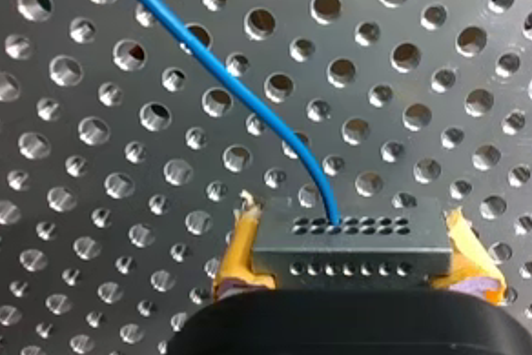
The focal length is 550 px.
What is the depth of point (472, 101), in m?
0.182
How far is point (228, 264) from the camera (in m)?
0.116
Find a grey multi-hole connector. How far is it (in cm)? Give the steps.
Position in the image: (387, 250)
Endpoints: (255, 243), (449, 243)
Size in pixels = 449 - 255 = 194 px
Physical size ~ 4.0 cm
Depth = focal length * physical size / size in pixels = 550 * 4.0 / 194 = 11.3 cm
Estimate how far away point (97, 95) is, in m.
0.169
